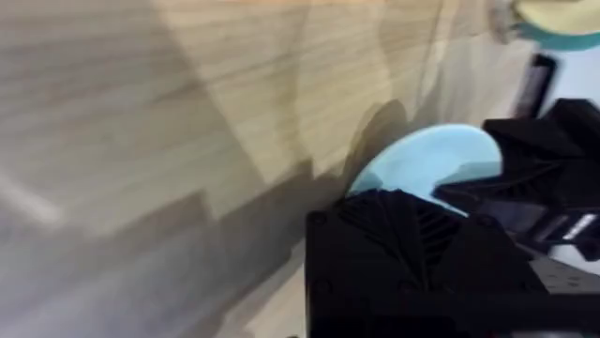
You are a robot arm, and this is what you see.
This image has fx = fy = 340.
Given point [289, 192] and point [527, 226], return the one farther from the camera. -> point [527, 226]
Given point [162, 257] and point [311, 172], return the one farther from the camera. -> point [311, 172]
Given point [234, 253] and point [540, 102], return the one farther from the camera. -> point [540, 102]
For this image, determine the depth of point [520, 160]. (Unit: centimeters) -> around 22.7 centimetres
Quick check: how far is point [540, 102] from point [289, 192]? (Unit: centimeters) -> around 136.1 centimetres
